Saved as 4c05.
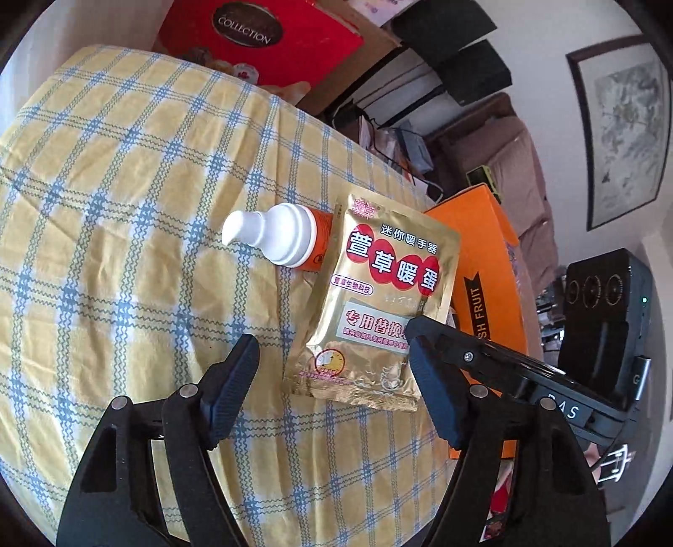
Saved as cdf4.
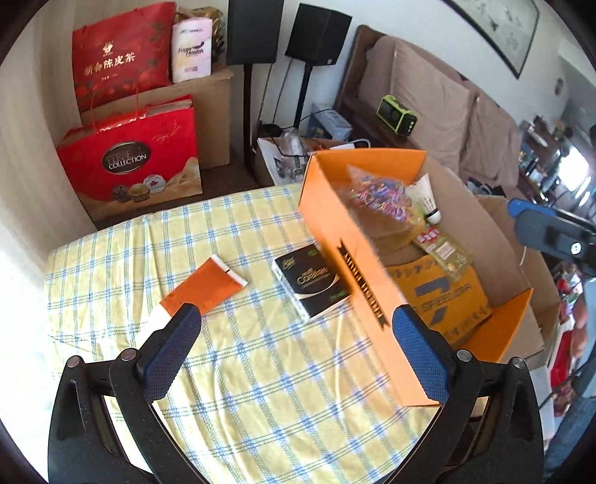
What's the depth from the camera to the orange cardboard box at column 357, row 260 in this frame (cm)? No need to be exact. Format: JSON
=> {"estimate_cm": 21}
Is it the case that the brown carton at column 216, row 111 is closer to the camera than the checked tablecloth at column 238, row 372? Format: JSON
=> {"estimate": false}
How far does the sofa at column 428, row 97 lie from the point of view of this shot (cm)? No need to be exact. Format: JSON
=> {"estimate_cm": 66}
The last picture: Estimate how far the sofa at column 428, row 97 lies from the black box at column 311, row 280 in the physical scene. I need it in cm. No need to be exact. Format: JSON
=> {"estimate_cm": 90}
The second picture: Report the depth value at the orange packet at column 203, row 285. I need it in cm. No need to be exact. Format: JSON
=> {"estimate_cm": 21}
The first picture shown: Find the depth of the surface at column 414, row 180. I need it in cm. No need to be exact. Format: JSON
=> {"estimate_cm": 71}
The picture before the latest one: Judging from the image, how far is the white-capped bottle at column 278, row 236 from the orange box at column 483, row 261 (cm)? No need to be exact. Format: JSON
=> {"estimate_cm": 20}
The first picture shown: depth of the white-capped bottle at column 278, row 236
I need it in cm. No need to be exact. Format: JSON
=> {"estimate_cm": 12}
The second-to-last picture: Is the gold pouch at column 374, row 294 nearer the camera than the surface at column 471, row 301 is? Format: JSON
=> {"estimate": true}
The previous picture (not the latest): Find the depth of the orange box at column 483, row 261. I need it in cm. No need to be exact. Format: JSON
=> {"estimate_cm": 23}
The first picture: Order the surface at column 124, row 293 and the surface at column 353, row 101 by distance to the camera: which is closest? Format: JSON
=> {"estimate": "surface at column 124, row 293"}
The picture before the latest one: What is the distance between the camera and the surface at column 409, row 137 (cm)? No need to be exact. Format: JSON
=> {"estimate_cm": 85}
